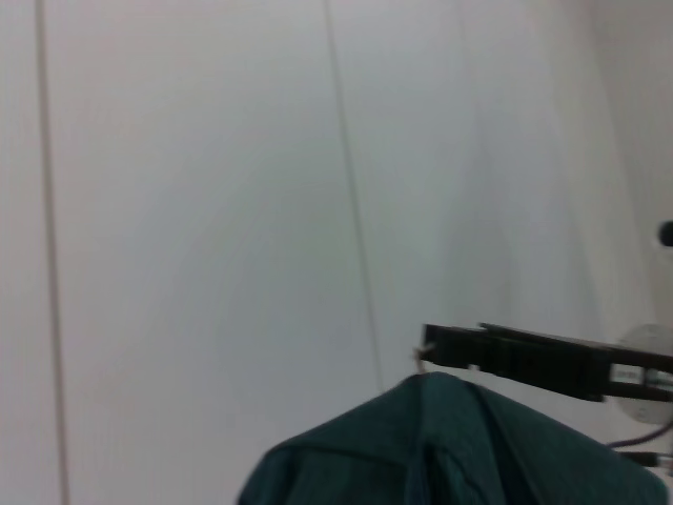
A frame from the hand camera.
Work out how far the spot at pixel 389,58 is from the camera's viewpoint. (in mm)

roughly 903 mm

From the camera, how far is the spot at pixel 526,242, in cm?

roughly 109.2 cm

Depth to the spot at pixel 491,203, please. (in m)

roughly 1.031 m

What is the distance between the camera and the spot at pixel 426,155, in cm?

roughly 91.6 cm

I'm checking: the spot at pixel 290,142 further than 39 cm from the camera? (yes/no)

yes

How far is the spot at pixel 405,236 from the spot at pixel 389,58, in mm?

roughly 261 mm

